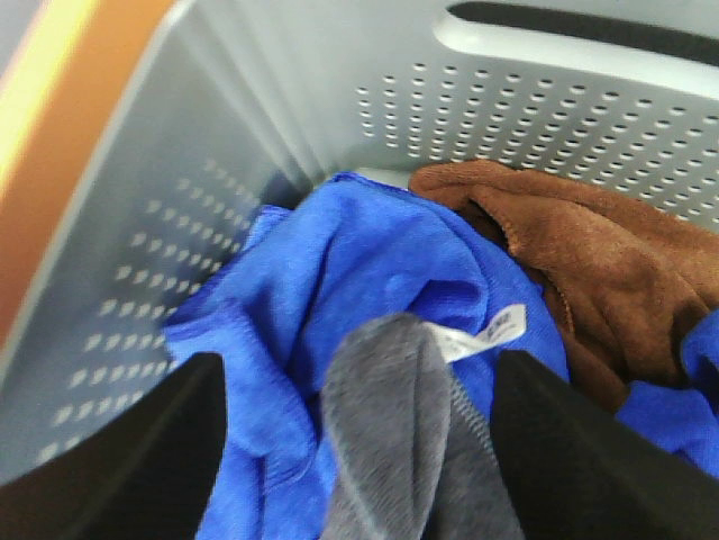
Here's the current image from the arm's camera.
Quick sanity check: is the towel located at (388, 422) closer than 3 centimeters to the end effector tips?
No.

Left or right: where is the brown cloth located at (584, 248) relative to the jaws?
right

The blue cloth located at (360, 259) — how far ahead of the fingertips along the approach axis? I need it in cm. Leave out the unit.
9.7

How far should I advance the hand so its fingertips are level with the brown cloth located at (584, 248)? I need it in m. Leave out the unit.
0.121

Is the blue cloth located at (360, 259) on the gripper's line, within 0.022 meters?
Yes.

